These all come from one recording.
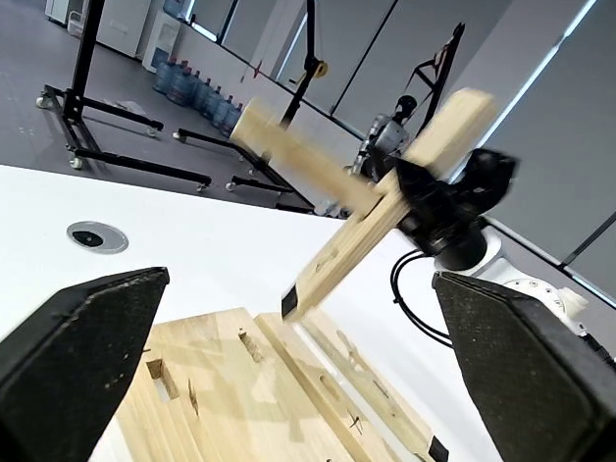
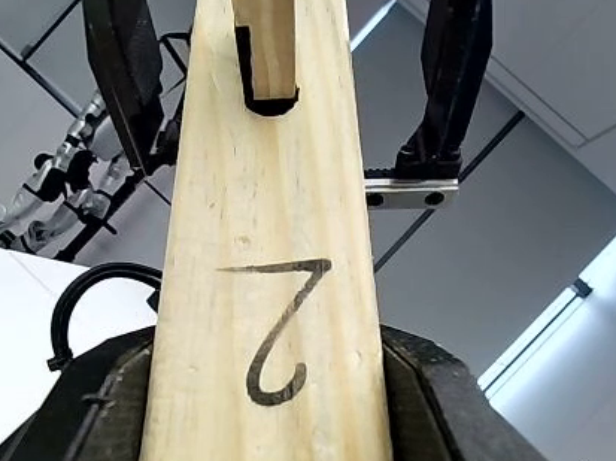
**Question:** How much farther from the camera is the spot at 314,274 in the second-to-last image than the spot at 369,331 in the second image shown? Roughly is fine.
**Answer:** 0.19 meters

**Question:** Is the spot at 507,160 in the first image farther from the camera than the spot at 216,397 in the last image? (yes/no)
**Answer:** yes

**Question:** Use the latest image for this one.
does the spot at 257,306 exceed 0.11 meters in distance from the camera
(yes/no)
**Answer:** no

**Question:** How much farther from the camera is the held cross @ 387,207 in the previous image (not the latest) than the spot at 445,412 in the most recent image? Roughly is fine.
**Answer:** 0.17 meters

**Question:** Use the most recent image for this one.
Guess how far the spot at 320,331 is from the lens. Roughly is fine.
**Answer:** 0.08 meters

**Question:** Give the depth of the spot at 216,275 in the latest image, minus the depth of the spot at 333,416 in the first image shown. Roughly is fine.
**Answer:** -0.18 meters

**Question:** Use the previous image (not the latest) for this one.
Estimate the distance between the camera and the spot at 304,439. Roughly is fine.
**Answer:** 0.23 meters

